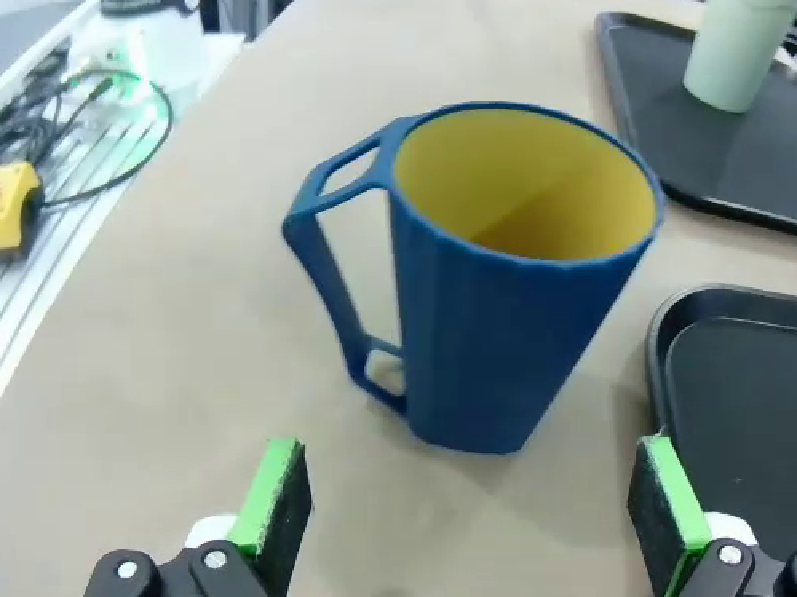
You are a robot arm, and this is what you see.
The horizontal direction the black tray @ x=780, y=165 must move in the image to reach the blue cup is left.
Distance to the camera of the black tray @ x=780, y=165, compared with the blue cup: farther.
